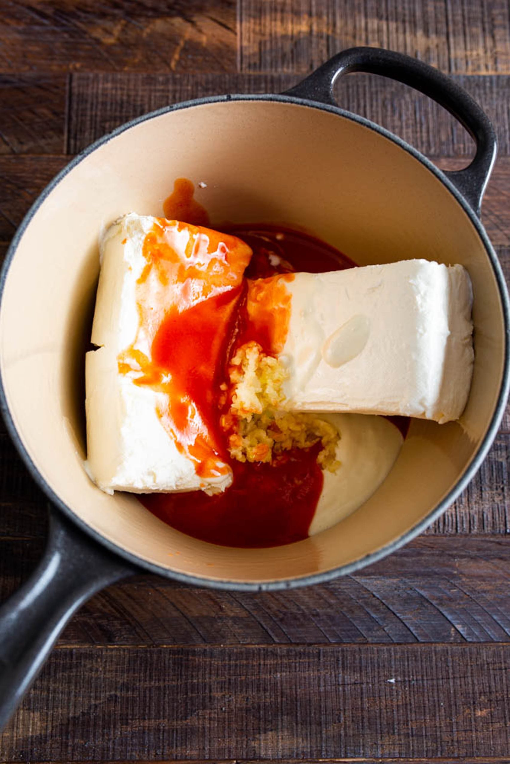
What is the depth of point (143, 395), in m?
0.554
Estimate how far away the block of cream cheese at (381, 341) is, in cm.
54.7
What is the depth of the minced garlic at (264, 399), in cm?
56.7
